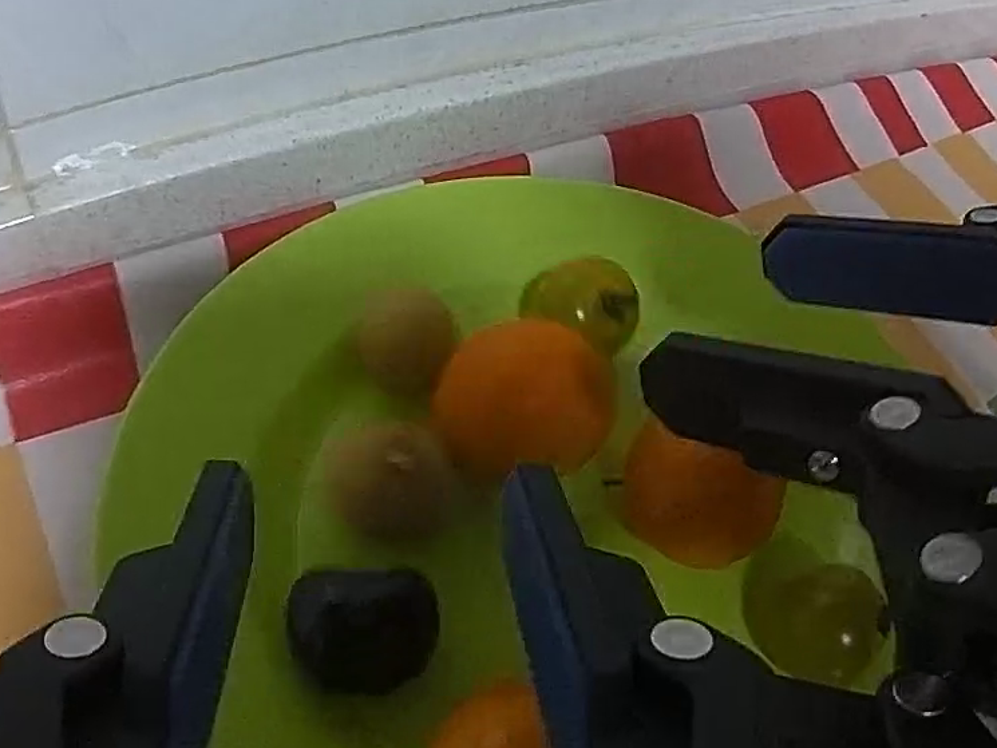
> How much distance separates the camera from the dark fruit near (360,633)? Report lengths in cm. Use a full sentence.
The dark fruit near (360,633) appears at a camera distance of 14.6 cm.
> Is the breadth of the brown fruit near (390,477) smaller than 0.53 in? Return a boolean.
false
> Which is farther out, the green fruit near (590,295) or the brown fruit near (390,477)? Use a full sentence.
Between the brown fruit near (390,477) and the green fruit near (590,295), the one that lies farther from the camera is the green fruit.
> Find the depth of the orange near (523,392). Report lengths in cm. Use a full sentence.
In this image, the depth of the orange near (523,392) is roughly 17.7 cm.
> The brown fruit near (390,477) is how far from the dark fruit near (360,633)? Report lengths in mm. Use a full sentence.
In the real scene, the dark fruit near (360,633) and the brown fruit near (390,477) are separated by 40 mm, point to point.
